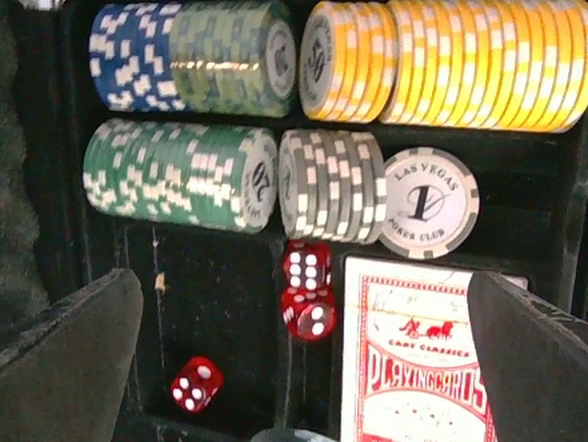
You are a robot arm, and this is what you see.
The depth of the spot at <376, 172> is 18.9 cm.
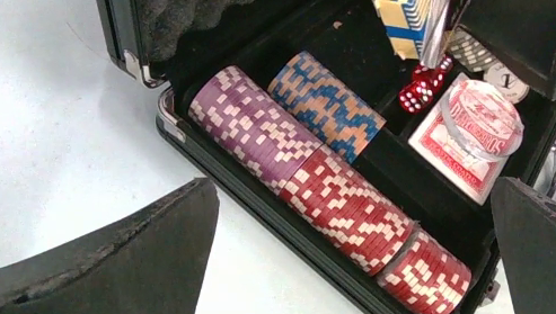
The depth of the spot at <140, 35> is 23.8 cm.
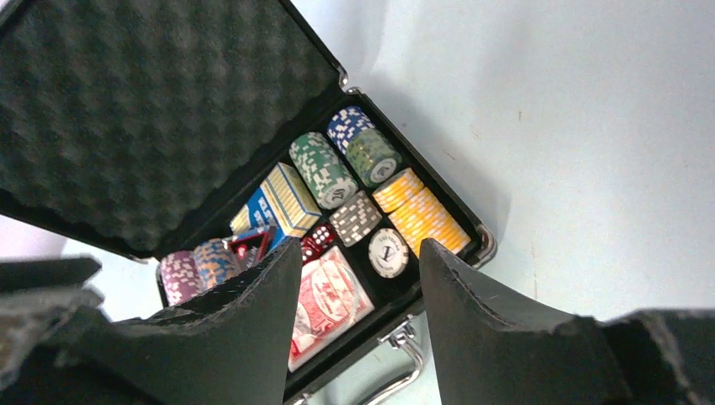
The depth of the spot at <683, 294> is 22.4 cm.
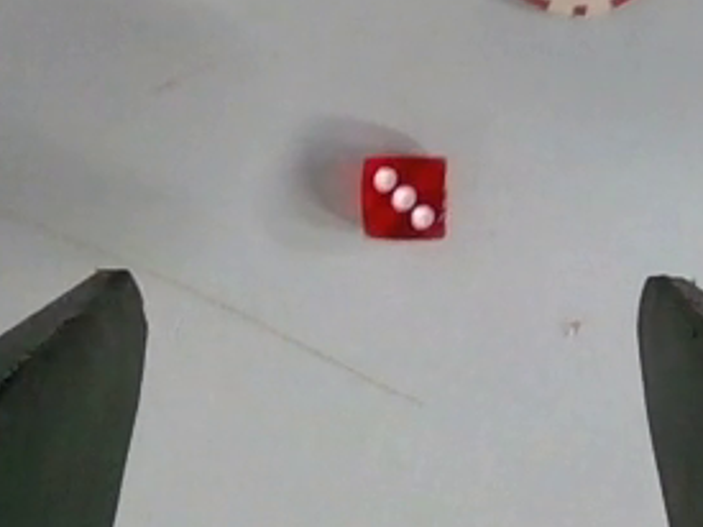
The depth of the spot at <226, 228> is 24.2 cm.
